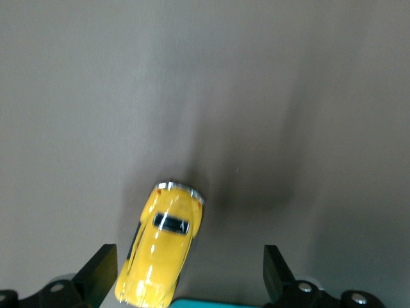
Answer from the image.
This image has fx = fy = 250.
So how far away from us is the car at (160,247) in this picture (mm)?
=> 173
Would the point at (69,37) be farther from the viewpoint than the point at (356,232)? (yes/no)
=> No.
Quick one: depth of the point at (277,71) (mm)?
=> 190
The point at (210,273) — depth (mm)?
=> 215
